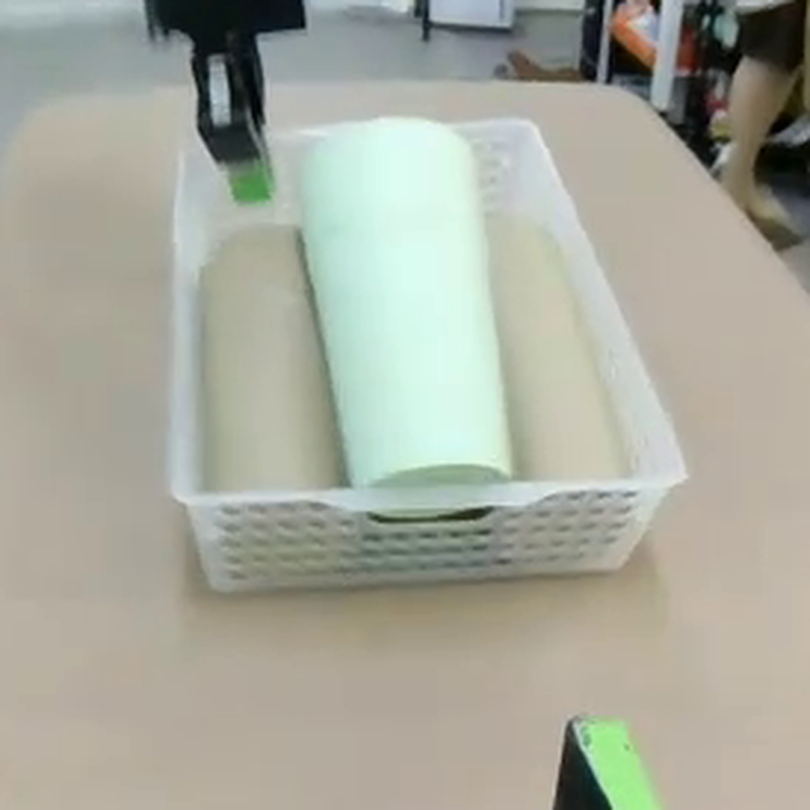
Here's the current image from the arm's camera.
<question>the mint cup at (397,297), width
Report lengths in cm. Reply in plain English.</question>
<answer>The mint cup at (397,297) is roughly 7.3 cm across.</answer>
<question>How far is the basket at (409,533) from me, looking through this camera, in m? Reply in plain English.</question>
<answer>The depth of the basket at (409,533) is 0.439 m.</answer>
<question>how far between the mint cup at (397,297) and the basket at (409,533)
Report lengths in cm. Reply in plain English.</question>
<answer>The straight-line distance between the mint cup at (397,297) and the basket at (409,533) is 9.7 cm.</answer>
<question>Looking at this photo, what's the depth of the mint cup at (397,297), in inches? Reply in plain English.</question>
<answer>The mint cup at (397,297) appears at a camera distance of 16.7 in.</answer>
